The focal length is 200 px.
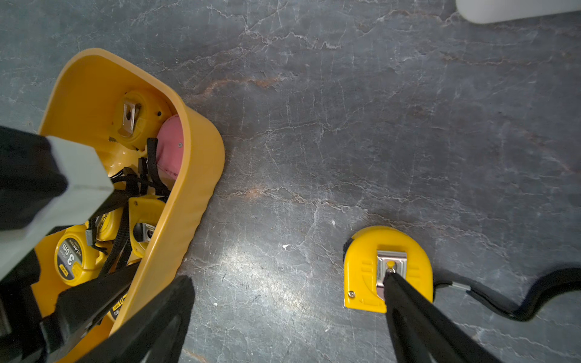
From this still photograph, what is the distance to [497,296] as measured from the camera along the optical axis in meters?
0.143

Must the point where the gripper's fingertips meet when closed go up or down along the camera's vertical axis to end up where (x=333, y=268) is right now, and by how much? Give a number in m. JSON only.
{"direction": "down", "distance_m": 0.024}

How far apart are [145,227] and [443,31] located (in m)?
0.301

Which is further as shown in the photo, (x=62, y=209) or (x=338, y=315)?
(x=338, y=315)

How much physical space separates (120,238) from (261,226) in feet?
0.468

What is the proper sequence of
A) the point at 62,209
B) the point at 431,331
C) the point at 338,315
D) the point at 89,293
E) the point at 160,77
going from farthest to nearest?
the point at 160,77
the point at 338,315
the point at 89,293
the point at 62,209
the point at 431,331

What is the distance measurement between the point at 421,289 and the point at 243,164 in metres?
0.170

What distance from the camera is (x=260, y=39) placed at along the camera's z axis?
0.202m

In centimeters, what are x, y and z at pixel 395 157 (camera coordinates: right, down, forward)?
(8.8, -1.4, 16.4)

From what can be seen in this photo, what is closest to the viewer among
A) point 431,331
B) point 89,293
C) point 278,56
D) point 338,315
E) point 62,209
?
point 431,331

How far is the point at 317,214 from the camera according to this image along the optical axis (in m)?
0.180

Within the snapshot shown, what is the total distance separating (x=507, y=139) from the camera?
0.473ft

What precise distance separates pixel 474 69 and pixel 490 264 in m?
0.133

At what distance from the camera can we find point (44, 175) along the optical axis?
0.282ft

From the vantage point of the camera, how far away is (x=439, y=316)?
0.204 ft

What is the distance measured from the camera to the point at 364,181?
170 mm

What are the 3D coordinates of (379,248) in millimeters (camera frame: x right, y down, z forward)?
(67, 48, 145)

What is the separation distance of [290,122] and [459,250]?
163 mm

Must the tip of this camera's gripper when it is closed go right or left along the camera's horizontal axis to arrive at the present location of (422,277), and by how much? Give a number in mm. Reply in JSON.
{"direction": "right", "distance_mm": 92}

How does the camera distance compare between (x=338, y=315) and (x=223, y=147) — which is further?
(x=223, y=147)

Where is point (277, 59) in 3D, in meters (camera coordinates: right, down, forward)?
(-0.008, -0.104, 0.196)

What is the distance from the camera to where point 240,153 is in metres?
0.204

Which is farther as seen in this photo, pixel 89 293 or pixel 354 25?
pixel 354 25

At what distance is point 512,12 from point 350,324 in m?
0.242

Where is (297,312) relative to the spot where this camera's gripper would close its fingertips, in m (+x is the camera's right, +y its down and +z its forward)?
(0.009, 0.063, 0.087)

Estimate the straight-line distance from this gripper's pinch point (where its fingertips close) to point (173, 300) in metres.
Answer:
0.047

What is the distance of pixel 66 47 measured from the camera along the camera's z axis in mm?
286
